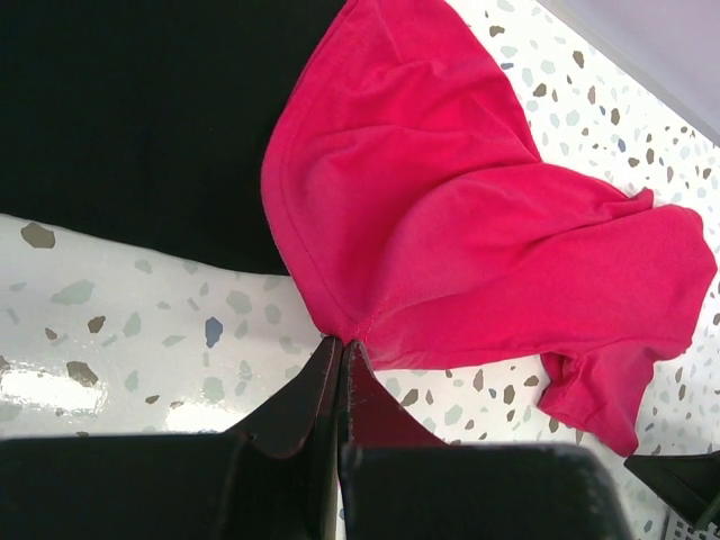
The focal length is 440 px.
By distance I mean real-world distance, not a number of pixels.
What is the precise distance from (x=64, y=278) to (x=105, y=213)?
0.05 meters

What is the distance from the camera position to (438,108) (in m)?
0.37

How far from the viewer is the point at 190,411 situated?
0.31 meters

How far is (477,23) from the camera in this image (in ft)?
1.33

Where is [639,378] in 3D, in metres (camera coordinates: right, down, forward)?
(0.296, 0.114, 0.472)

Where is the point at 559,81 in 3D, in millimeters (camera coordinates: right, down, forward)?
(198, -198, 448)

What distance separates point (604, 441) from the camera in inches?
18.12

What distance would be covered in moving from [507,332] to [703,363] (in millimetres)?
350

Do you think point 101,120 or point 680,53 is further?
point 680,53

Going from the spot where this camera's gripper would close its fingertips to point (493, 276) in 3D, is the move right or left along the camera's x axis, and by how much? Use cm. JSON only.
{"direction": "right", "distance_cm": 11.6}

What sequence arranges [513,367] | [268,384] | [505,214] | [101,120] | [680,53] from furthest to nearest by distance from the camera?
[680,53]
[513,367]
[505,214]
[268,384]
[101,120]

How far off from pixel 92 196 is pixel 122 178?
2.1 centimetres

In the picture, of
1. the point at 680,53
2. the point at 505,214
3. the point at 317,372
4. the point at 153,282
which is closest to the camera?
the point at 317,372

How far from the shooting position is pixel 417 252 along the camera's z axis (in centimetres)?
33.1

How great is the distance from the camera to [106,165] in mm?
273

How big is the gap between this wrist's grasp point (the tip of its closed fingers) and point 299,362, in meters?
0.20

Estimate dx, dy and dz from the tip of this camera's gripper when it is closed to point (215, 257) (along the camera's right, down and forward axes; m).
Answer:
(-0.098, -0.036, 0.159)

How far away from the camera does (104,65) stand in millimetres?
271

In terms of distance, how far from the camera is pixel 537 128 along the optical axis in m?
0.44

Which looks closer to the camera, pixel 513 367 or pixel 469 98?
pixel 469 98

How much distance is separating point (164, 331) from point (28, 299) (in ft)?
0.27

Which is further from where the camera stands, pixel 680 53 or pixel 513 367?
pixel 680 53

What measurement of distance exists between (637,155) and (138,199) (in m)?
0.51

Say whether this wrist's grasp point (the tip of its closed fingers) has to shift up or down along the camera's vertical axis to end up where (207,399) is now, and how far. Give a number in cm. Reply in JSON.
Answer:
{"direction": "down", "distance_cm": 6.6}

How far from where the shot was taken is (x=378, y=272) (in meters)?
0.32

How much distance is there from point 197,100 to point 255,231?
0.10 meters

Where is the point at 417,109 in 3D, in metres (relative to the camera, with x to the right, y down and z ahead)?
(0.042, -0.135, 0.361)
